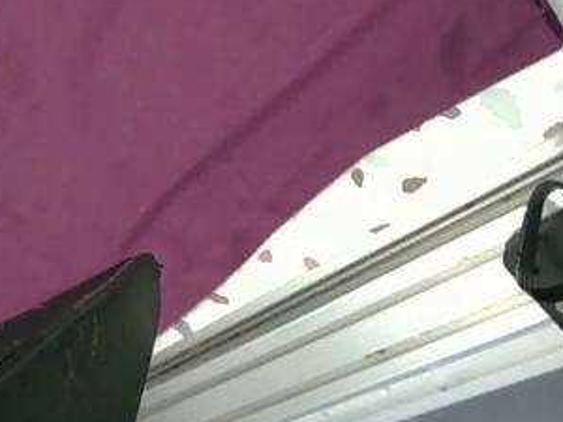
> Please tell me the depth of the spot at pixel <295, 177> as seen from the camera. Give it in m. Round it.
about 0.33 metres
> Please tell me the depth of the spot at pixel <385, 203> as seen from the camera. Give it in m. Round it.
about 0.33 metres
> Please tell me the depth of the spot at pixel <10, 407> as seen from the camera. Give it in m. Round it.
about 0.09 metres
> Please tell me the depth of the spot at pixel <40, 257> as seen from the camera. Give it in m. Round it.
about 0.44 metres
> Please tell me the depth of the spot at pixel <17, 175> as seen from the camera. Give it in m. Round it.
about 0.41 metres
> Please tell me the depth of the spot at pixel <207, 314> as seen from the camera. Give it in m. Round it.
about 0.43 metres
